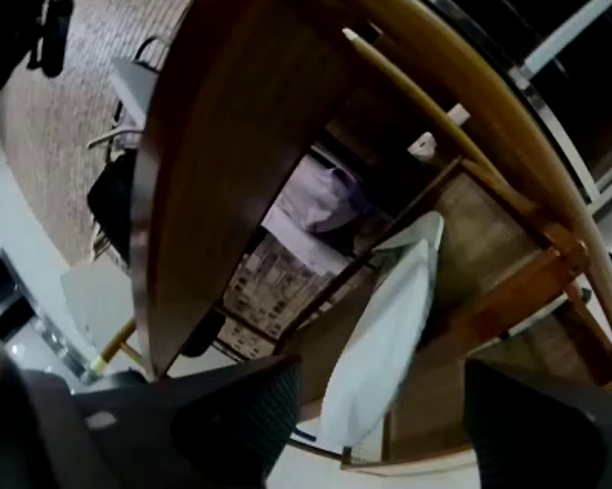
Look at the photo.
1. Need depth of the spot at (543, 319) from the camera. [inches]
About 13.3 in.
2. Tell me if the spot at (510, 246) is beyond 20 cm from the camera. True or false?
False.
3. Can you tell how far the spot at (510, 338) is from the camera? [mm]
About 401 mm.
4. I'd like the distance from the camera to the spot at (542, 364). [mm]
About 279 mm.
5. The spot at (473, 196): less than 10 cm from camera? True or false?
False.
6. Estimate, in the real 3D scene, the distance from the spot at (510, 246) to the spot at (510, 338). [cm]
About 50.9 cm.
